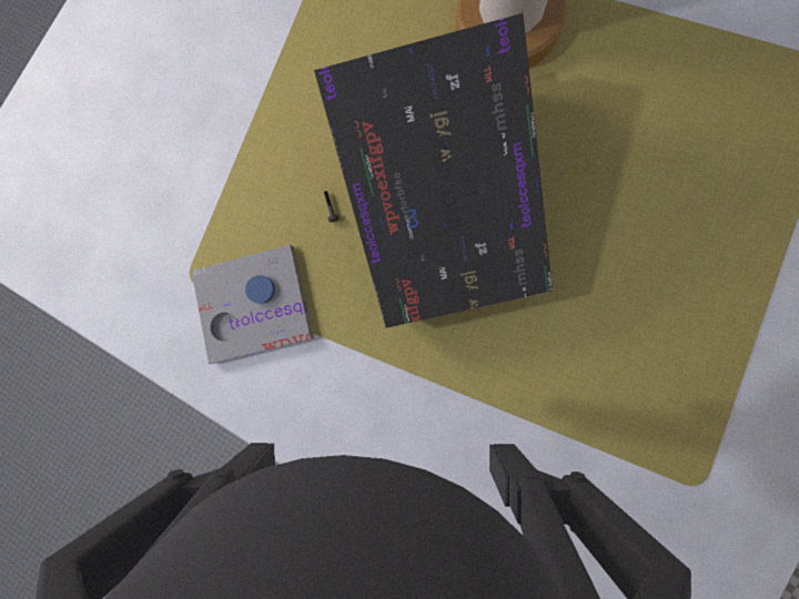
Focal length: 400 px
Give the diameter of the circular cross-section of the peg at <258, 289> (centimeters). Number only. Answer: 2.3
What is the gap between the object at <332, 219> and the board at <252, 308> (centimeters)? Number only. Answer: 3.7
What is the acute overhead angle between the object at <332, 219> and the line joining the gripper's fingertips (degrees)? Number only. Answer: 73
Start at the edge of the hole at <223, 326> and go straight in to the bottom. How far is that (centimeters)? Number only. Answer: 0.7
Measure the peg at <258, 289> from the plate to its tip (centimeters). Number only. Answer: 0.6
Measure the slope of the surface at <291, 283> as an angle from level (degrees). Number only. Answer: 1
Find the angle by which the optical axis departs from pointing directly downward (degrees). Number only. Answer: 7
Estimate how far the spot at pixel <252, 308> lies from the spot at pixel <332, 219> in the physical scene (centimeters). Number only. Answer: 10.1
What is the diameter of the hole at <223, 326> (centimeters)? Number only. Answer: 2.5
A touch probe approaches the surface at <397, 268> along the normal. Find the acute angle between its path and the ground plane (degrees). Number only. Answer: 63
